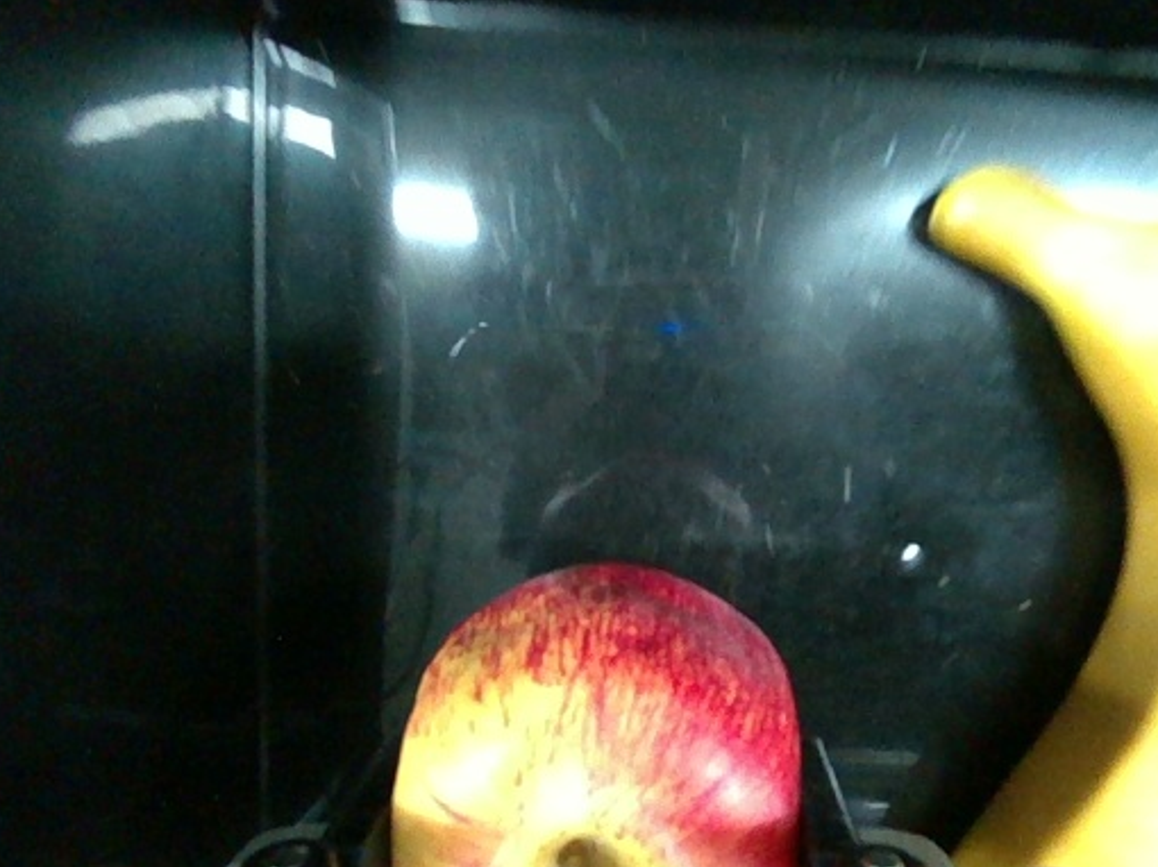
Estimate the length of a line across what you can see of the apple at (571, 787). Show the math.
Physical size ≈ 5.9 cm
Edge pixels: (393, 787), (800, 787)
Size in the image = 800 − 393 = 407 px
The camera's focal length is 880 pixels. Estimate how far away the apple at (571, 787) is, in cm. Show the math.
Depth = focal length × physical size / size in the image = 880 × 5.9 / 407 = 12.8 cm
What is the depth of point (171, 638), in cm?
17.6
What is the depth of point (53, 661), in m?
0.14
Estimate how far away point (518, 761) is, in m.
0.12
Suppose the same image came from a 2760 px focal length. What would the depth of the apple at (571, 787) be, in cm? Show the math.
Depth = focal length × physical size / size in the image = 2760 × 5.9 / 407 = 40.0 cm
